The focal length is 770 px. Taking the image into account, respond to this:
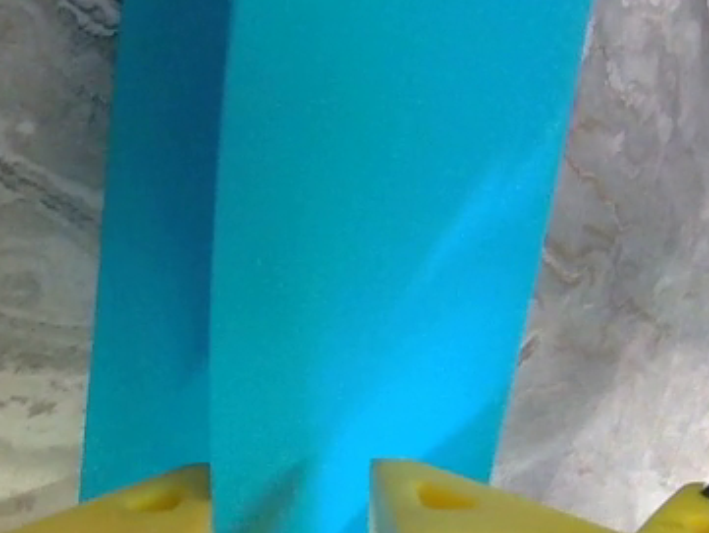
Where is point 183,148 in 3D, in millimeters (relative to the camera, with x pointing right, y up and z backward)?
(-19, 13, -82)

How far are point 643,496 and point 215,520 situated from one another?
289mm

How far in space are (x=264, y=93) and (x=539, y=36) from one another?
6.4cm

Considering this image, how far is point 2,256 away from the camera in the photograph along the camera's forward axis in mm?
74

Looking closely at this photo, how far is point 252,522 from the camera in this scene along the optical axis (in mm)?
91

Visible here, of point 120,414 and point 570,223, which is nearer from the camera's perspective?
point 120,414

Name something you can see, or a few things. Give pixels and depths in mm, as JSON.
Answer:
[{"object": "paper", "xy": [374, 132], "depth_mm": 96}]

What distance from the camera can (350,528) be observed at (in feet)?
0.386

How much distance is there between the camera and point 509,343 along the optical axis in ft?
0.502

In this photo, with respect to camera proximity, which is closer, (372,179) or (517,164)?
(372,179)

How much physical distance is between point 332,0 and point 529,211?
2.82 inches

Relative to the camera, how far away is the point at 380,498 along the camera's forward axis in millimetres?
82

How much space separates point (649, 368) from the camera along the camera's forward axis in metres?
0.269

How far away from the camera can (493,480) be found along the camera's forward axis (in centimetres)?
19.8

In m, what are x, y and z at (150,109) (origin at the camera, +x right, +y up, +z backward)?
(-0.021, 0.017, -0.079)

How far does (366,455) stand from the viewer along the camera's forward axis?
11.6cm

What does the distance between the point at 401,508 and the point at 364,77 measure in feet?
0.158

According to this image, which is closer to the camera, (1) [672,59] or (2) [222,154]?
(2) [222,154]
